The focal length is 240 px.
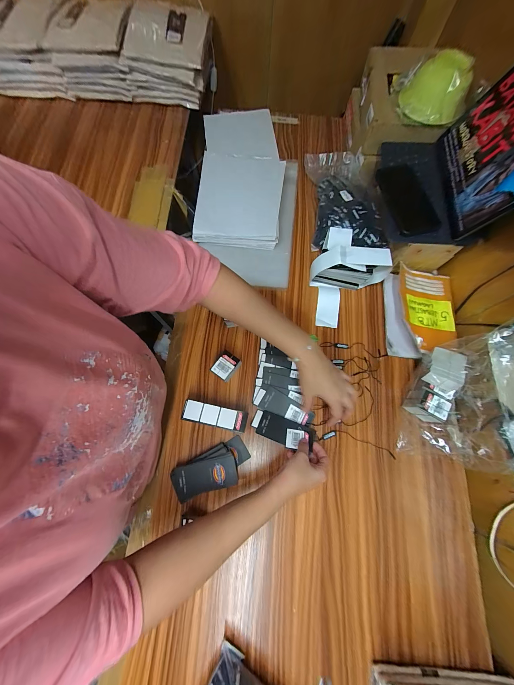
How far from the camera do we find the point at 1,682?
0.479 ft

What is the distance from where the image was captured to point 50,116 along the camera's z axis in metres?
0.817

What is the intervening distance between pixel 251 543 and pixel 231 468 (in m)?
0.136

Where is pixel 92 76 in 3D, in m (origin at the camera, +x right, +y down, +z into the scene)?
(-0.486, -0.775, 0.711)

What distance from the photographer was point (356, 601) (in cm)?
38.7

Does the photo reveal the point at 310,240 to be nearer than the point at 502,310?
No

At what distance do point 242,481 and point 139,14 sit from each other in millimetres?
1266

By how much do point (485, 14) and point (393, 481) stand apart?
1143mm

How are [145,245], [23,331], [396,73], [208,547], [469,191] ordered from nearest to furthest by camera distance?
[23,331], [145,245], [208,547], [469,191], [396,73]

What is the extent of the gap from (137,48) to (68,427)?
118.1 centimetres

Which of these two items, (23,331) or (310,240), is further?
(310,240)

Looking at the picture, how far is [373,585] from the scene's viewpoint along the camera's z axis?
39.1 cm

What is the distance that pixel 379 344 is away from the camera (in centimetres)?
53.6

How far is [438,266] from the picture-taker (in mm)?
575

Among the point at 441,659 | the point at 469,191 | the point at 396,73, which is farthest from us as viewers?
the point at 396,73

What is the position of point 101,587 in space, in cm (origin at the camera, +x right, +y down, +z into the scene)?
(-15.6, 24.6, 22.3)

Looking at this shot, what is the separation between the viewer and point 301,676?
1.175 ft

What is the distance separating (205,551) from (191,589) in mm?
35

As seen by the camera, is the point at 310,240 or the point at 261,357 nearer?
the point at 261,357

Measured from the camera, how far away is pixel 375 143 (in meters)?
0.596

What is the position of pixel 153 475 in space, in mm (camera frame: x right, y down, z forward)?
(-196, 250, 428)

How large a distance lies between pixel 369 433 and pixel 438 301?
1.103ft

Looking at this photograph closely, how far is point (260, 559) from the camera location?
0.406 metres
